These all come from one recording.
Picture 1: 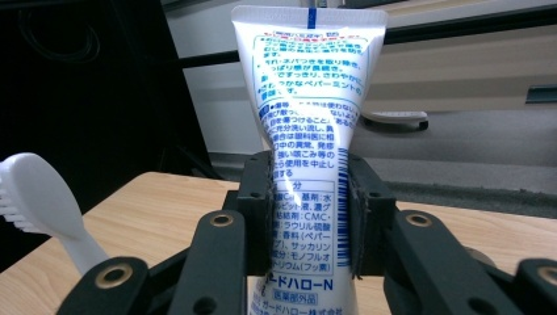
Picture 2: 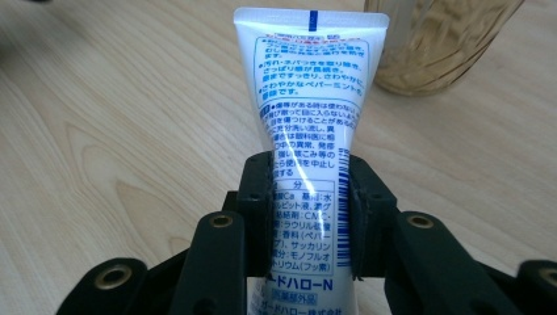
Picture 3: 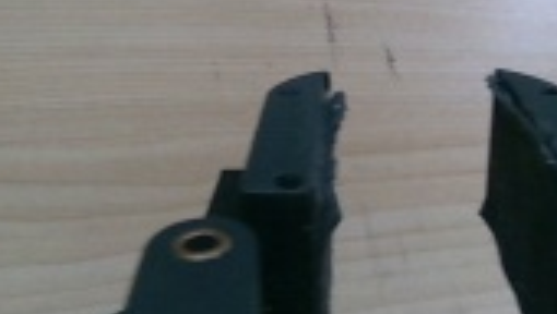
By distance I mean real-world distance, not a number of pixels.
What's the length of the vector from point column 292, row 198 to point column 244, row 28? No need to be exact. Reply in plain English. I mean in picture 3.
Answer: The segment joining point column 292, row 198 and point column 244, row 28 has a length of 20 centimeters.
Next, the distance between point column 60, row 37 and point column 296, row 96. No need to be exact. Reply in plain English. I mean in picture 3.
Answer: The straight-line distance between point column 60, row 37 and point column 296, row 96 is 18 centimeters.
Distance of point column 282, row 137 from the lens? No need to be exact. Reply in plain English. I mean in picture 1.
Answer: The range from the camera to point column 282, row 137 is 9 centimeters.
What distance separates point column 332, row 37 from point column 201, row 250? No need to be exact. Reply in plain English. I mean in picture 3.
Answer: The vector from point column 332, row 37 to point column 201, row 250 has a length of 20 centimeters.
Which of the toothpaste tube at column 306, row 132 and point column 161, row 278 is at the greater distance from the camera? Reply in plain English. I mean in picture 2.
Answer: Comparing the toothpaste tube at column 306, row 132 with point column 161, row 278, the object at greater depth is the toothpaste tube at column 306, row 132.
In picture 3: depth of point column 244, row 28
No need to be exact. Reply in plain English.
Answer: Point column 244, row 28 lies at roughly 26 centimeters from the camera.
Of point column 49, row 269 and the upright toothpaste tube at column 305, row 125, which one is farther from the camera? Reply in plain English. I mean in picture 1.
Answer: Comparing how far the upright toothpaste tube at column 305, row 125 and point column 49, row 269 are from the camera, the farther is point column 49, row 269.
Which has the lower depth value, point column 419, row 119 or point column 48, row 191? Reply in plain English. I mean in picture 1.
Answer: Measured from the camera, the closer of point column 419, row 119 and point column 48, row 191 is point column 48, row 191.
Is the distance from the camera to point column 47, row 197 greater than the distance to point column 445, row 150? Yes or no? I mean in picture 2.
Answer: Yes
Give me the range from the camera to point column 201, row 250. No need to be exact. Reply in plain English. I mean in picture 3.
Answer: Point column 201, row 250 is at a depth of 7 centimeters.
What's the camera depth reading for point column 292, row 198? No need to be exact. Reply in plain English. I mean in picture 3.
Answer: In camera coordinates, point column 292, row 198 has a depth of 8 centimeters.
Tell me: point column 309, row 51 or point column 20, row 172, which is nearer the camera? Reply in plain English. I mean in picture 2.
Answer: Point column 309, row 51 and point column 20, row 172 differ in depth, and the closer of them is point column 309, row 51.
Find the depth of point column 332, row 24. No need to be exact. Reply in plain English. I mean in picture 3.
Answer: Point column 332, row 24 is at a depth of 27 centimeters.
